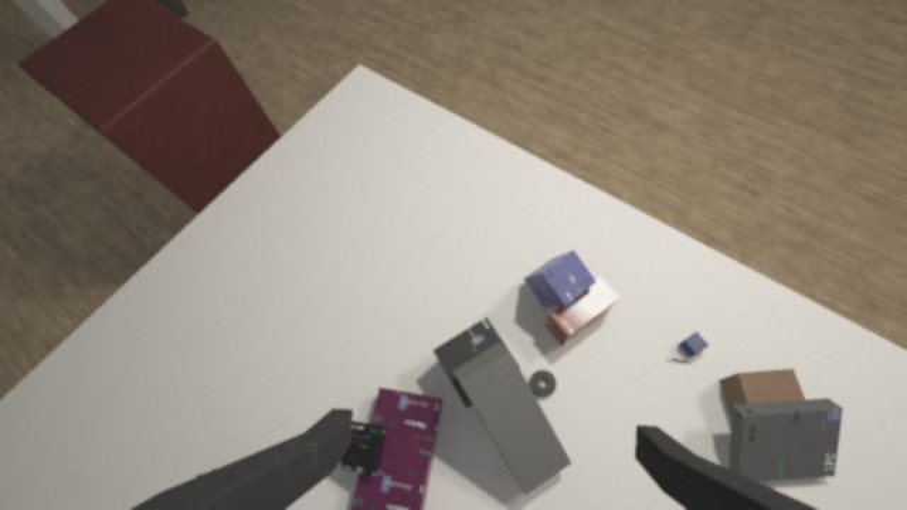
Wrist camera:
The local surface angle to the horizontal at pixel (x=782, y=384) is 0 deg.
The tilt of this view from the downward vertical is 26 deg.
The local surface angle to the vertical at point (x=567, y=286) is 69 deg.
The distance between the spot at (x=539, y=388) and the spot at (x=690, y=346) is 0.187 m.
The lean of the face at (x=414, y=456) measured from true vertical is 90 deg.
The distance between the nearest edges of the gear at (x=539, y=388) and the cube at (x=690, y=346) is 0.159 m.
